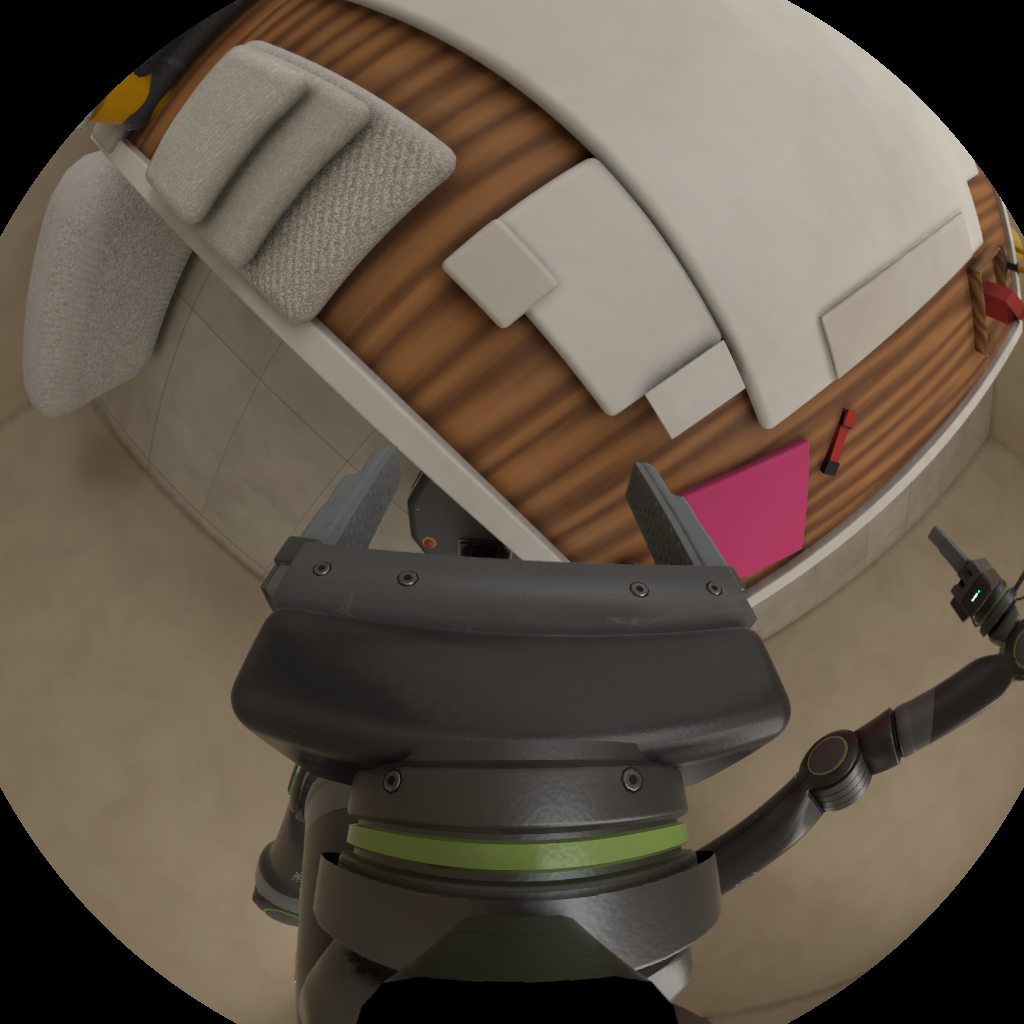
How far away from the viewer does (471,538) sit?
3.672 ft

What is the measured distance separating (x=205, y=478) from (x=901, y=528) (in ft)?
14.574

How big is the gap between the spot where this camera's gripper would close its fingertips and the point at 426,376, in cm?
28.2

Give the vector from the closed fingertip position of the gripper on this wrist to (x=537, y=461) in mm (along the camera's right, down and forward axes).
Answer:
(31, -46, 287)

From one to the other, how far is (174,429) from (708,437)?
2.062 meters

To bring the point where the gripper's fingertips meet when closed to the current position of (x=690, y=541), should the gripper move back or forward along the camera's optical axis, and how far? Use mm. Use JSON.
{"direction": "back", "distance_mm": 53}

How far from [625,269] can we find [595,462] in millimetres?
245

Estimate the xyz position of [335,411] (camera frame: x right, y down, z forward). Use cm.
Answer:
(-64.1, -36.5, 112.7)

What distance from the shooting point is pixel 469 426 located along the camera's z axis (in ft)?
1.385

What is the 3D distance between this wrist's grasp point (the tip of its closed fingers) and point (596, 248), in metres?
0.287

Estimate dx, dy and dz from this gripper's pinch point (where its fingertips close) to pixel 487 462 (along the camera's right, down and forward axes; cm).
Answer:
(-3.4, -4.5, 28.8)

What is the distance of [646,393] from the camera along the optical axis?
35.8 cm

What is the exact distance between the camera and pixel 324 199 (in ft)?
0.706

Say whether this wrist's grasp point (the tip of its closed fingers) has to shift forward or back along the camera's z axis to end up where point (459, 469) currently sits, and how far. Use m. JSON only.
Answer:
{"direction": "forward", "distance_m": 0.266}

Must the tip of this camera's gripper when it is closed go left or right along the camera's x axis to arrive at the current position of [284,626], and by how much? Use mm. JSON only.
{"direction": "left", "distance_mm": 46}

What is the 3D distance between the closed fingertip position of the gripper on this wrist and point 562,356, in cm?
25.1

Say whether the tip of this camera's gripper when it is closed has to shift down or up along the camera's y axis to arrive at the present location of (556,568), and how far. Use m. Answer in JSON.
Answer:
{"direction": "down", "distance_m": 0.032}

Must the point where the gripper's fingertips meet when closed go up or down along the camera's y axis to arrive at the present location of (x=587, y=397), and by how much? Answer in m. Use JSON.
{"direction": "up", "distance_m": 0.118}

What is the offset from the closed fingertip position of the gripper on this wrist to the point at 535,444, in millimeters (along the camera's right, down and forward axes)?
(28, -66, 273)

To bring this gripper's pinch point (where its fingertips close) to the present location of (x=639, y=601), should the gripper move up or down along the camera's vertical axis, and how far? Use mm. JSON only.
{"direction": "down", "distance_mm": 39}
